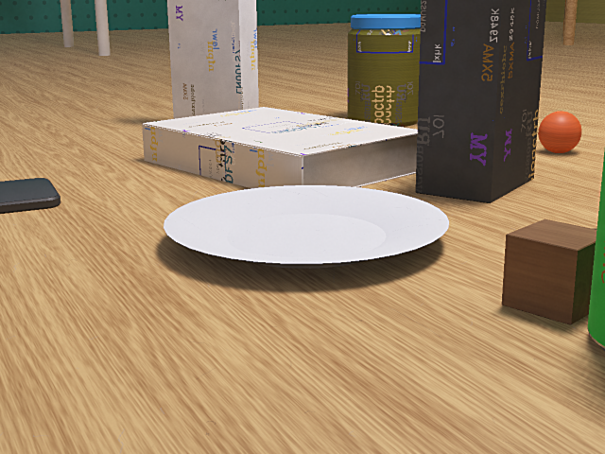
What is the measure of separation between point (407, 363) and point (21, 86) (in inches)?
46.63

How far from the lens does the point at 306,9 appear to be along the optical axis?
365.4 cm

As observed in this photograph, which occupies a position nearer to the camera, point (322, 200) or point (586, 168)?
point (322, 200)

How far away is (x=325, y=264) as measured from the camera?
0.459 meters

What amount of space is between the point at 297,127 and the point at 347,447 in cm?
47.1

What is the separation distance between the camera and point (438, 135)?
0.609 meters

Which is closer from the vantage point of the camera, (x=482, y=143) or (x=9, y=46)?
(x=482, y=143)

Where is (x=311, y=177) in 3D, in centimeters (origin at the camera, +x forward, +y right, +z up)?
(61.5, 0.7, 3.8)

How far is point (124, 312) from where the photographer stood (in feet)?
1.323

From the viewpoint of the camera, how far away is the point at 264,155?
63.2 centimetres

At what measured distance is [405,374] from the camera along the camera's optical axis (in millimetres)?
336

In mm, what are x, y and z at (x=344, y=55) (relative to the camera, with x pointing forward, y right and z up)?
(1943, 100, 410)

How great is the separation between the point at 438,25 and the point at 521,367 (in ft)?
1.053

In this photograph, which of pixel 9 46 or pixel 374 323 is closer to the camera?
pixel 374 323

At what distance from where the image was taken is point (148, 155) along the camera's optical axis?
0.755 metres

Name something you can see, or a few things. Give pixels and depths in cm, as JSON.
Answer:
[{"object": "block", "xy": [549, 270], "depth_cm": 38.4}, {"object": "plate", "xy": [306, 225], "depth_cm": 53.4}]

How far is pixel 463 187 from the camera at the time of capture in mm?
607

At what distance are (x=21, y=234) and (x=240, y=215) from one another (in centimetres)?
14.4
